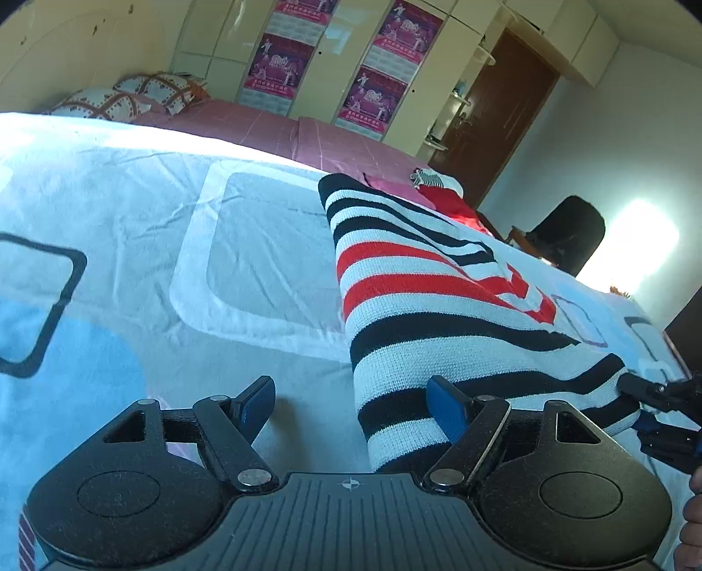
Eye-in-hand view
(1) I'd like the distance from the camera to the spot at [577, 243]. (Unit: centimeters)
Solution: That's 217.2 cm.
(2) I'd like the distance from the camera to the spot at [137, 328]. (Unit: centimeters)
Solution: That's 15.4 cm.
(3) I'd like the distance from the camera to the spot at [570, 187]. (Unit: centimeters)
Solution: That's 237.3 cm.
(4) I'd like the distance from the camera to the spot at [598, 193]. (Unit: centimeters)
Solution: That's 210.1 cm.
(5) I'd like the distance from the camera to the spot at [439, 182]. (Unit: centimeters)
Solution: That's 146.4 cm.
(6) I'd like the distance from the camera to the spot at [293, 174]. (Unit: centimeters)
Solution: That's 37.2 cm.
